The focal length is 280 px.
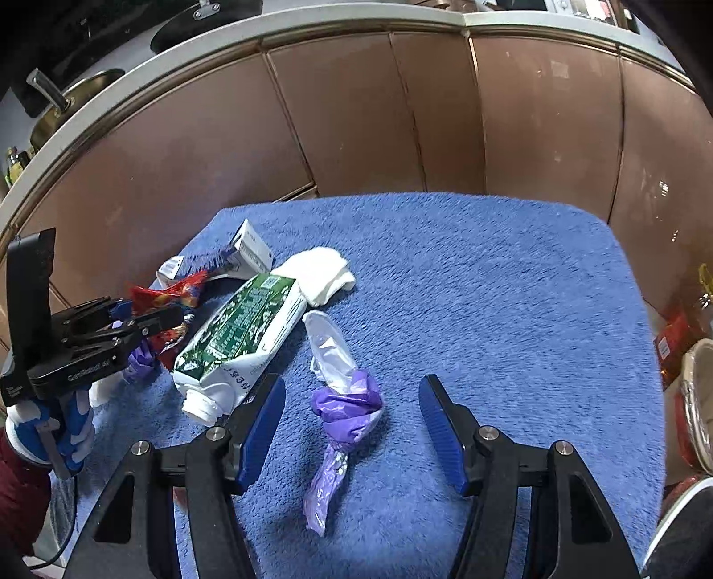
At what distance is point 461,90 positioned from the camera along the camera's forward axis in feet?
1.775

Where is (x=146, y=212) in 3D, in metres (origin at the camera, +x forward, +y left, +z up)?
(0.363, 0.364, 0.173)

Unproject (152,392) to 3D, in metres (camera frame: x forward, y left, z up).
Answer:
(0.198, 0.186, -0.077)

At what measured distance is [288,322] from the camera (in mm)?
178

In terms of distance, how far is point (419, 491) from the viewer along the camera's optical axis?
0.108m

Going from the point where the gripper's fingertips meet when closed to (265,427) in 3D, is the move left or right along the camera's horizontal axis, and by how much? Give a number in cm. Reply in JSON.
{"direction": "left", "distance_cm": 3.1}

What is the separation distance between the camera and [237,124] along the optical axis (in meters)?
0.371

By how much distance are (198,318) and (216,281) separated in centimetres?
5.4

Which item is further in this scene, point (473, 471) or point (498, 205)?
point (498, 205)

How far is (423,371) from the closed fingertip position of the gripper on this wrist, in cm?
4.5

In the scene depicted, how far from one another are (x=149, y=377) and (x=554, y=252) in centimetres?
38.8

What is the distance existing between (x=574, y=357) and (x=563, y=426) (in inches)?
1.76

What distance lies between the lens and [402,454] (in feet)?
0.403

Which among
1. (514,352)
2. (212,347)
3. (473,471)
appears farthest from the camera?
(212,347)

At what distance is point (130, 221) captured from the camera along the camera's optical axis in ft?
1.151

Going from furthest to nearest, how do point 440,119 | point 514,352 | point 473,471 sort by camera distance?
point 440,119, point 514,352, point 473,471

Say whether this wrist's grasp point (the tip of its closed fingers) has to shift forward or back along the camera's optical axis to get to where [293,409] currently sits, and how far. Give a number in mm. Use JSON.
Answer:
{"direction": "forward", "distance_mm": 27}

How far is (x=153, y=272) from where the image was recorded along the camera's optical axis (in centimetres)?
42.7

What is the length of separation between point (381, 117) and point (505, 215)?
0.448 m

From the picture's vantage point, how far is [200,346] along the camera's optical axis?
178 mm

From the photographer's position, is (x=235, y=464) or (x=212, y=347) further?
(x=212, y=347)

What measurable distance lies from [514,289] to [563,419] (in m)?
0.096

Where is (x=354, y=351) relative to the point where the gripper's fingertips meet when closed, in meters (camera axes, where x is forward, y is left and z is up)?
(0.044, -0.001, 0.010)

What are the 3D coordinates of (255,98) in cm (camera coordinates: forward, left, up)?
(35.5, 17.1, 37.5)

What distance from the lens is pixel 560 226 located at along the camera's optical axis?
193 millimetres

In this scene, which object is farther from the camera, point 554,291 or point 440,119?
point 440,119

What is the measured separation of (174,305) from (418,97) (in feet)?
2.224
